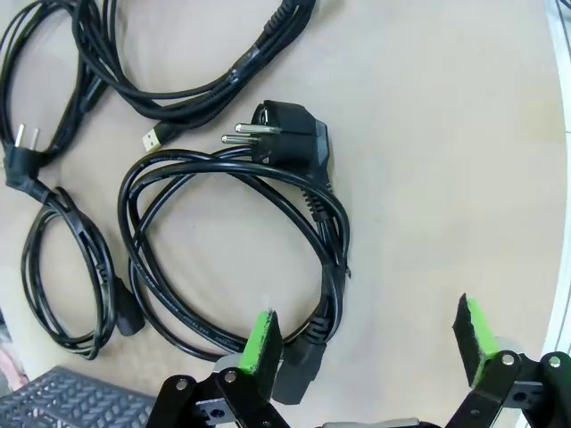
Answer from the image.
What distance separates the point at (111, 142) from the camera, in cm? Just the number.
21.4
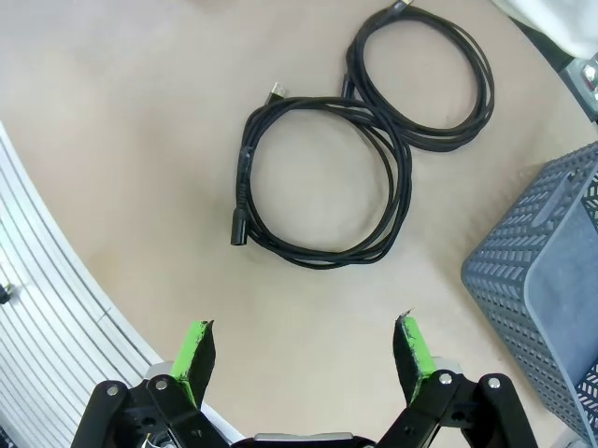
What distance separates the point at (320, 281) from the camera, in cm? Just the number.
31.8
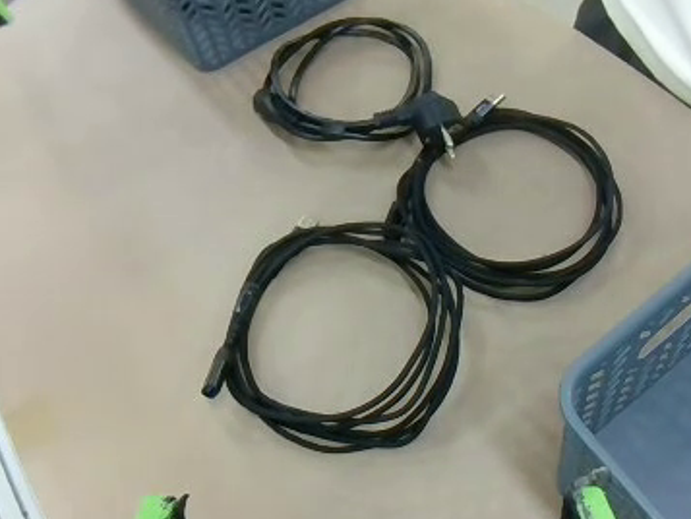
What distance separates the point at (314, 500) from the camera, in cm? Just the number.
41.5
